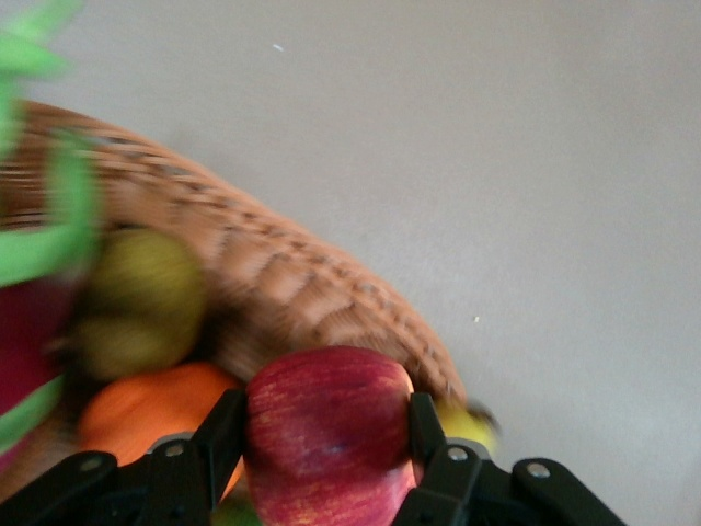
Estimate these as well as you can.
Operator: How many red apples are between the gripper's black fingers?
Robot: One
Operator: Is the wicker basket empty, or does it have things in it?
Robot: The basket has things in it.
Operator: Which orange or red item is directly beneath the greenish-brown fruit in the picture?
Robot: The orange fruit
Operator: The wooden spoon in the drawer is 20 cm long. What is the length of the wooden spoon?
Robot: 20 cm
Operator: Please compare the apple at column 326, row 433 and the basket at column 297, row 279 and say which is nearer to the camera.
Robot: the apple
